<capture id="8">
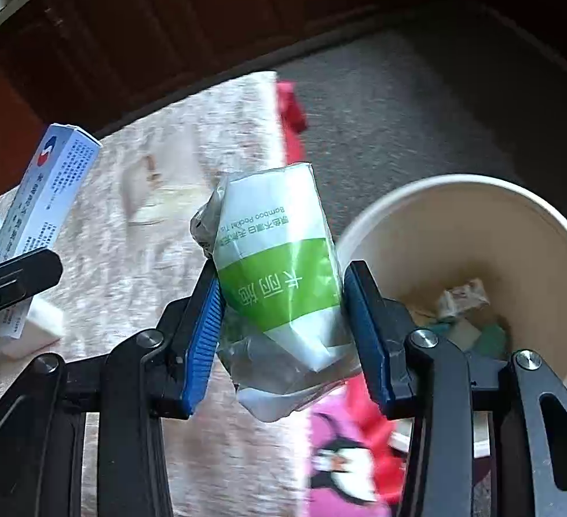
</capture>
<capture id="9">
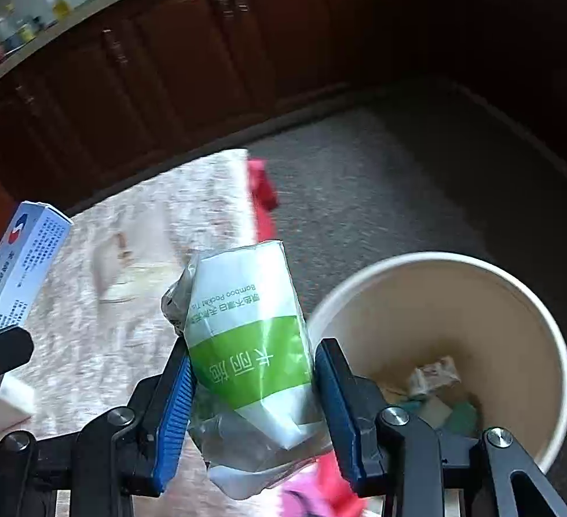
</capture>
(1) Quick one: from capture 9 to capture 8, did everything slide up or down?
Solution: up
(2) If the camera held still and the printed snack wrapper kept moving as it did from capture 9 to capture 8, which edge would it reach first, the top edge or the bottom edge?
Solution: the top edge
